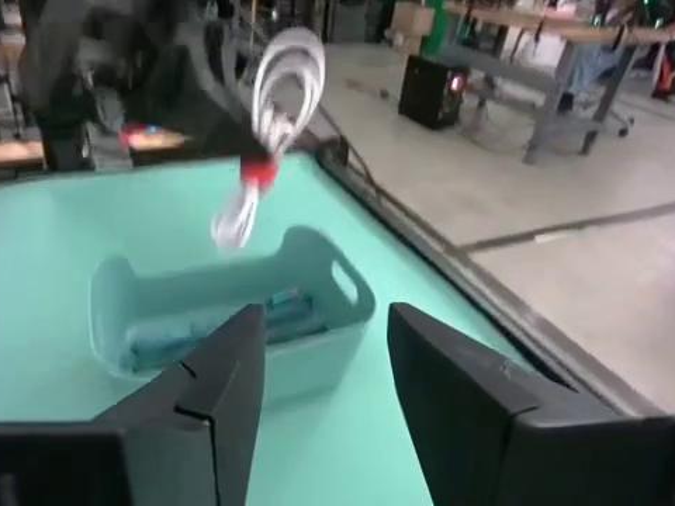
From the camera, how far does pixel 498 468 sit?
0.065 metres

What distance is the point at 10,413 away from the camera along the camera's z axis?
292 millimetres

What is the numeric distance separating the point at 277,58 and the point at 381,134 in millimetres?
2996

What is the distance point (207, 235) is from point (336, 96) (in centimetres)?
348.5

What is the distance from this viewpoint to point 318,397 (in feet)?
1.127

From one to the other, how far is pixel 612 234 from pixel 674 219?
1.557 feet

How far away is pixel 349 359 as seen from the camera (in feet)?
1.088

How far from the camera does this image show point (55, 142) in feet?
1.795

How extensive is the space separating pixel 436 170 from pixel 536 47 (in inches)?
44.86

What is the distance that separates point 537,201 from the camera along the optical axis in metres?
2.564

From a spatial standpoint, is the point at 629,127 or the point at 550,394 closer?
the point at 550,394

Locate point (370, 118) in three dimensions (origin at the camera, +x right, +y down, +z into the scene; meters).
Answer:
(0.233, -0.987, 3.369)

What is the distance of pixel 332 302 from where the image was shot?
402 millimetres

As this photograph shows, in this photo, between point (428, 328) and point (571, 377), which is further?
point (571, 377)

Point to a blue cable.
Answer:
(284,305)

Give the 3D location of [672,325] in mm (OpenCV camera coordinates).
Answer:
(1259, 273, 1835)

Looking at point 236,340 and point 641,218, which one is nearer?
point 236,340

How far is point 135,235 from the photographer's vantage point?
47.9 cm
